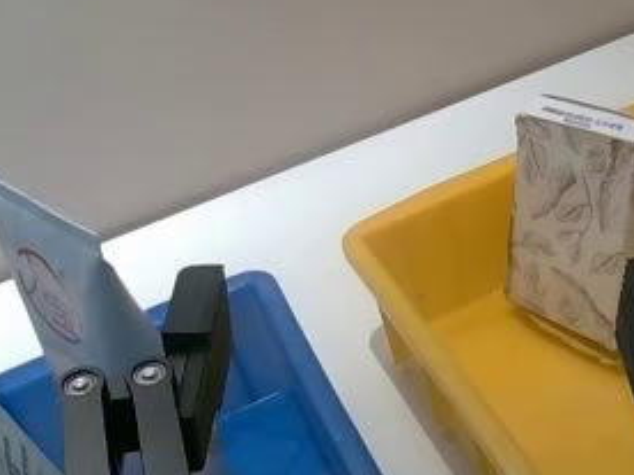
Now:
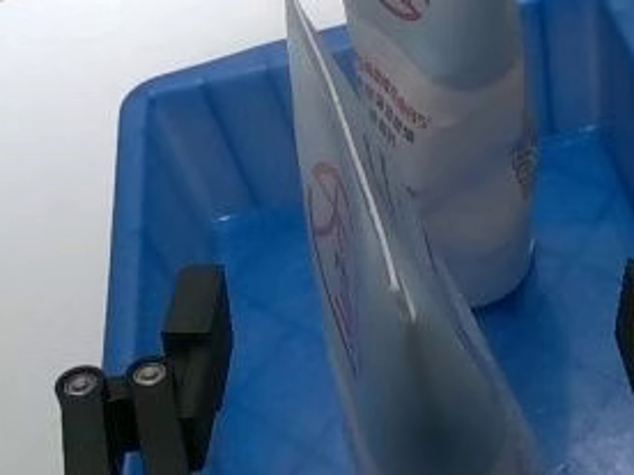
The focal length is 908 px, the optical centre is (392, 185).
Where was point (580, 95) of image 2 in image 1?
[265, 365]
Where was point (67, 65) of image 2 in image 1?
out of view
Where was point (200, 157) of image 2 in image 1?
out of view
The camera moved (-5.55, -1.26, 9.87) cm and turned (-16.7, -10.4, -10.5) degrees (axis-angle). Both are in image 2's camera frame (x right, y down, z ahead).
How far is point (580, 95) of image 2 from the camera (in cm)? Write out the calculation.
Same point in image 1: (265, 365)
Lens distortion: small
Without the rotation = (265, 365) rotated by (16.7, 10.4, 10.5) degrees = (426, 88)
Shift in x = 426 - 580 = -154 px
Pixels from centre = 426 - 392 = 34 px
Depth = (focal length · move right - pixels from centre · move ahead) / shift = (908 · (-5.55) - 34 · 9.87) / (-154) = (-5039.4 - 335.58) / (-154) = -5374.98 / (-154) = 34.9 cm
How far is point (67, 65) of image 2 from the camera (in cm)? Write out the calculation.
Same point in image 1: out of view, so can't triangulate
Estimated depth ≈ 43.4 cm
